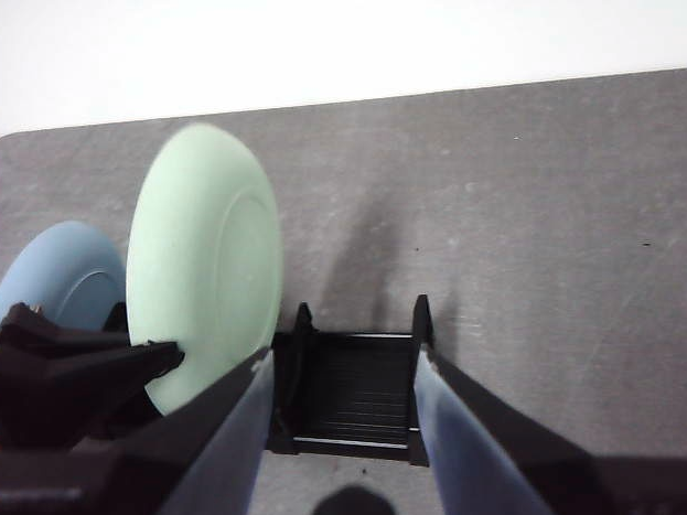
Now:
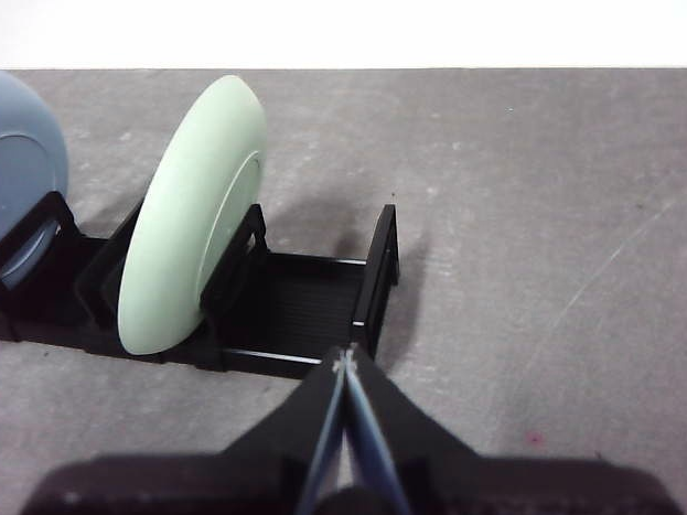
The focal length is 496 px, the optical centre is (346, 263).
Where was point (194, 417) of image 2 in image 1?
[282, 498]
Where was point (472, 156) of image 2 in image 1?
[485, 198]
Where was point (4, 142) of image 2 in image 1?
[80, 288]
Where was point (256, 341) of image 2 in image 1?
[320, 420]
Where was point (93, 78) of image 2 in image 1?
[108, 136]
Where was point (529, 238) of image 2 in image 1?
[548, 289]
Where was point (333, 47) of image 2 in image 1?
[335, 82]
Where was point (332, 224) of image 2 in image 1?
[366, 288]
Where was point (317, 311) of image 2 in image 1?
[367, 385]
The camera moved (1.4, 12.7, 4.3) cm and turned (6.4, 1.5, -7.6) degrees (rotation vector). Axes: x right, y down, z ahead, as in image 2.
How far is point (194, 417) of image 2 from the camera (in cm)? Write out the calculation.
Same point in image 1: (282, 498)
Lens distortion: small
Corrected for the turn = (282, 498) rotated by (-6.4, -1.5, 7.6) degrees = (228, 559)
Disparity in y = 559 - 417 = 142 px
Pixels from centre = 559 - 263 = 296 px
Depth = (focal length * move down - pixels from centre * move ahead) / disparity = (496 * 12.7 - 296 * 4.3) / 142 = (6299.2 - 1272.8) / 142 = 5026.4 / 142 = 35.4 cm
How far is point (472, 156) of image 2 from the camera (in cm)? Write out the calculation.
Same point in image 1: (485, 198)
Lens distortion: small
Corrected for the turn = (485, 198) rotated by (-6.4, -1.5, 7.6) degrees = (474, 272)
Disparity in y = 272 - 156 = 116 px
Pixels from centre = 272 - 263 = 9 px
Depth = (focal length * move down - pixels from centre * move ahead) / disparity = (496 * 12.7 - 9 * 4.3) / 116 = (6299.2 - 38.7) / 116 = 6260.5 / 116 = 54.0 cm
